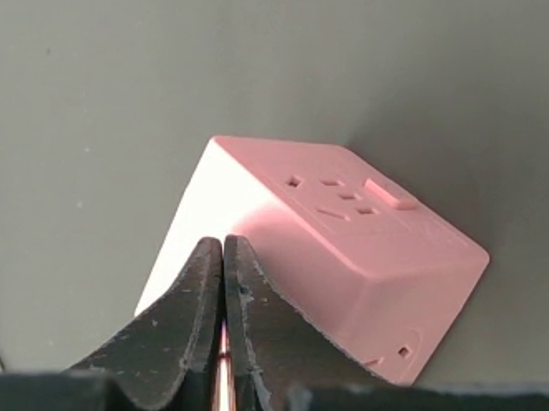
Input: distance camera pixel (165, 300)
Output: 104 mm
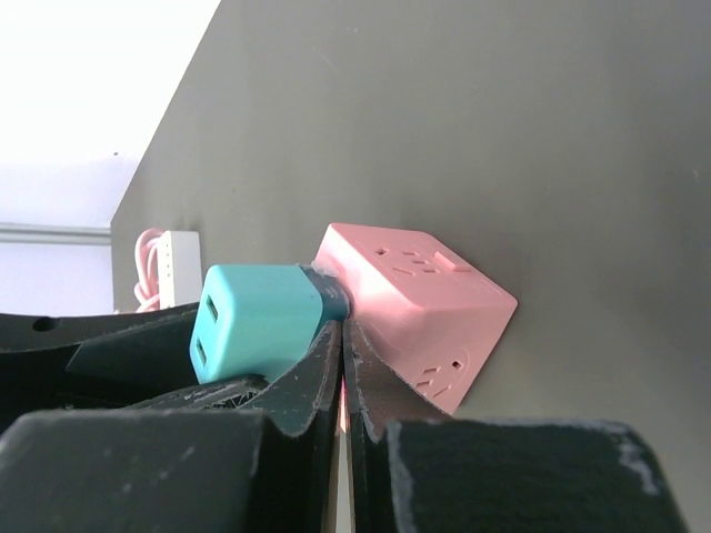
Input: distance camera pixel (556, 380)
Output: 157 mm
